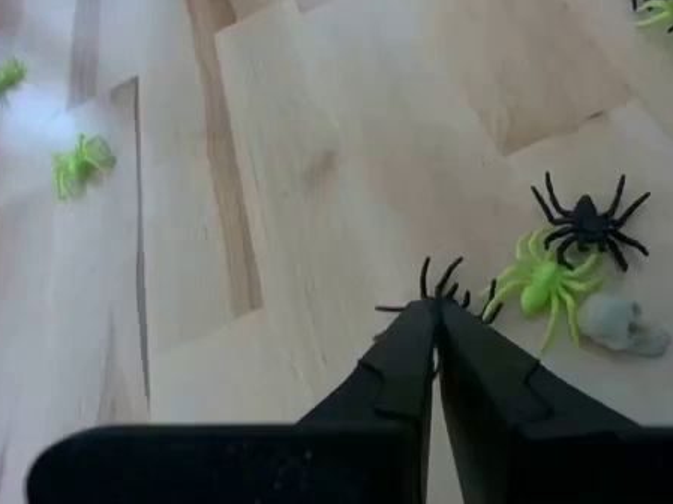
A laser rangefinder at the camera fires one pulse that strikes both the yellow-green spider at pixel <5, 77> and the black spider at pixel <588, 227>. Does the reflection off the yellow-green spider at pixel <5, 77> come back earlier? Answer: no
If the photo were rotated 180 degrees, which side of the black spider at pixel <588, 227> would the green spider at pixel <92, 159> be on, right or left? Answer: right
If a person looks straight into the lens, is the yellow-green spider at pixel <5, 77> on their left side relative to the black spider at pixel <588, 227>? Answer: no
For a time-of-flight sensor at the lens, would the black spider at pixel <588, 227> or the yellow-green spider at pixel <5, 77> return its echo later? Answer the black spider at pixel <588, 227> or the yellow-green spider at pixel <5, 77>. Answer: the yellow-green spider
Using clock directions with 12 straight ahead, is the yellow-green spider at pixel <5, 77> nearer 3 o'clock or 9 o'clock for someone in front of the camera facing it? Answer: 3 o'clock
